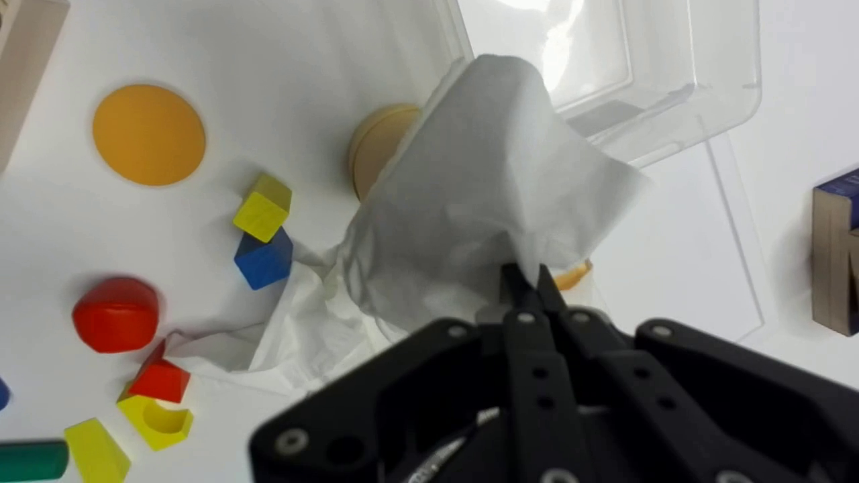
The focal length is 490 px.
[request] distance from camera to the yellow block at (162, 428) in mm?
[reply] 429
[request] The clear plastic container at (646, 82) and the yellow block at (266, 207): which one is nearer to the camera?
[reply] yellow block
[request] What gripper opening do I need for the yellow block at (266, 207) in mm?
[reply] 30
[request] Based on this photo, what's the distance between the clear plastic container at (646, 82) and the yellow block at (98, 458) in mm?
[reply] 591
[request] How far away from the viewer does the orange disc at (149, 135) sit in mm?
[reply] 357
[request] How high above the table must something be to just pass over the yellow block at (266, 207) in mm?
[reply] 60
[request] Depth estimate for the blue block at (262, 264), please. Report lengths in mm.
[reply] 358
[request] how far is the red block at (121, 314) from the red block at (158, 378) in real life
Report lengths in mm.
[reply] 64
